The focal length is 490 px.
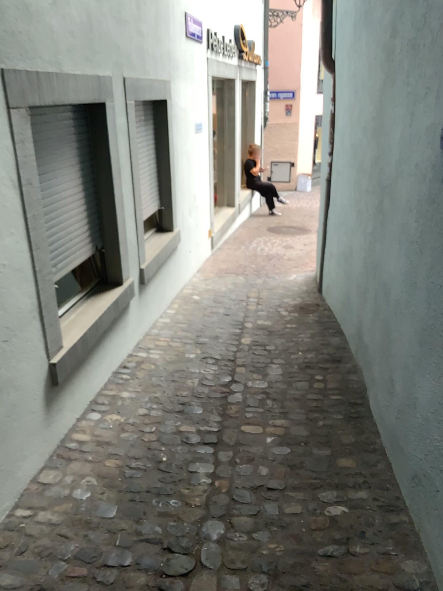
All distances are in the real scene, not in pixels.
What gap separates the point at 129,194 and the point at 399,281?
188cm

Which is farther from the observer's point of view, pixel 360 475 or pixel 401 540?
pixel 360 475

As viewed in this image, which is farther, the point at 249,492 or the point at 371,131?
the point at 371,131

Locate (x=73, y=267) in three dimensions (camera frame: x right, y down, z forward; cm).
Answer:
(-96, -14, 326)

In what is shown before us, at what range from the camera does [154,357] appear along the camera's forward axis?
3.54m

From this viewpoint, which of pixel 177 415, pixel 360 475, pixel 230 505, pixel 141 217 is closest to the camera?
pixel 230 505

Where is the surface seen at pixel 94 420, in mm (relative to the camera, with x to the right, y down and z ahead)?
(-704, 732, 2766)

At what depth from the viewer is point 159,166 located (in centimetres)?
443

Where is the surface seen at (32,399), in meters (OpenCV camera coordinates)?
(-0.86, 0.51, 2.27)

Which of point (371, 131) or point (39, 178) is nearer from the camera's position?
point (39, 178)

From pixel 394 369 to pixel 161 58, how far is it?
317cm

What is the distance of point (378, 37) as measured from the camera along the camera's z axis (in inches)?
109

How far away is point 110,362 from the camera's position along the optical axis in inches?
130

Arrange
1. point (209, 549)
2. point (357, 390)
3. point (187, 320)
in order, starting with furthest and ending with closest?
point (187, 320), point (357, 390), point (209, 549)

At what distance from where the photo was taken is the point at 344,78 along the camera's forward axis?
375cm

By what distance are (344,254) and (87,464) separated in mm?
2542

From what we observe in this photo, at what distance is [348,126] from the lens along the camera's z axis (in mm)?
3689

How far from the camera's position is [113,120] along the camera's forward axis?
10.4 ft

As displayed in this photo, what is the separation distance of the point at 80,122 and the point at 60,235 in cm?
74

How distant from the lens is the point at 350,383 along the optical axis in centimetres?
318

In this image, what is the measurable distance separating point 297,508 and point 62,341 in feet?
4.54

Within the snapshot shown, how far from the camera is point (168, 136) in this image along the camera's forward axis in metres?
4.43

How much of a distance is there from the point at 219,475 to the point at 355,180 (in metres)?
2.21
